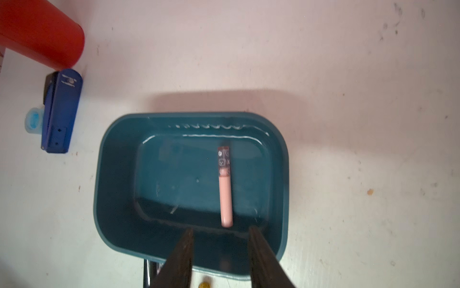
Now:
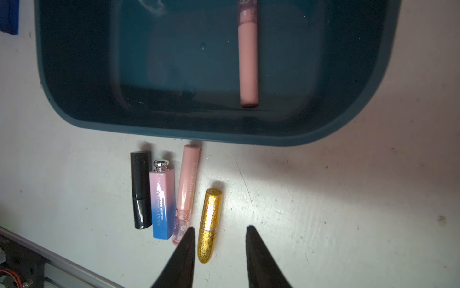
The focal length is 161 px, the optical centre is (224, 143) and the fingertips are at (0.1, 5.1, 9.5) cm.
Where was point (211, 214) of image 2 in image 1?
out of view
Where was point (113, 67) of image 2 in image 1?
[135, 187]
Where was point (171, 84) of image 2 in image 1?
[175, 202]
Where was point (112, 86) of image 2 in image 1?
[133, 201]
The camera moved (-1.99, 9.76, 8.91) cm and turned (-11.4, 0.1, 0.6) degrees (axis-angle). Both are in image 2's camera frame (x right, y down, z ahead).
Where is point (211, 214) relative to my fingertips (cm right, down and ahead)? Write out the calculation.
Same point in image 1: out of view, so can't triangulate
Depth ≈ 16.6 cm
Right of the camera ≈ -1.4 cm
Down from the camera ≈ 6.8 cm
From the fingertips = (right, down, depth) - fingertips = (-1.4, 6.8, 16.6) - (0.1, 5.1, 9.5) = (-1.5, 1.7, 7.1) cm
Would the fingertips close on that exact spot? no
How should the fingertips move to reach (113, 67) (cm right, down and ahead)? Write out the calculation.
Same point in image 1: (135, 187)
Lens distortion: small, but non-square pixels can throw off triangulation
Depth ≈ 18.6 cm
Right of the camera ≈ -12.8 cm
Down from the camera ≈ -8.2 cm
From the fingertips = (right, down, depth) - fingertips = (-12.8, -8.2, 18.6) - (0.1, 5.1, 9.5) = (-12.9, -13.3, 9.1) cm
Would the fingertips close on that exact spot? no
